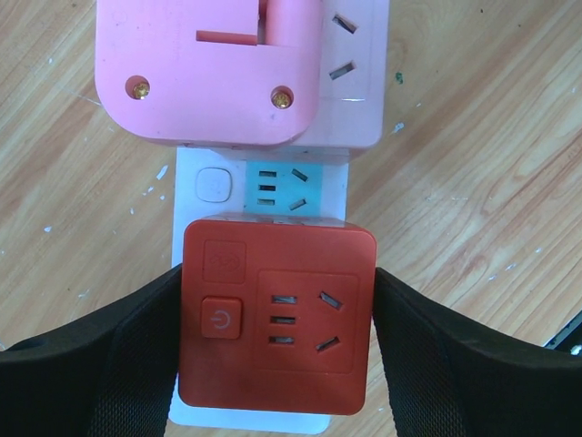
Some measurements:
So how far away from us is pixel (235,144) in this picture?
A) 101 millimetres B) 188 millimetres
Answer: A
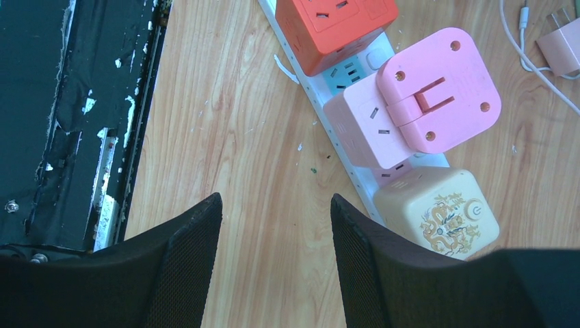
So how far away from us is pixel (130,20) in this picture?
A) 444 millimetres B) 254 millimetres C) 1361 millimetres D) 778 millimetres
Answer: B
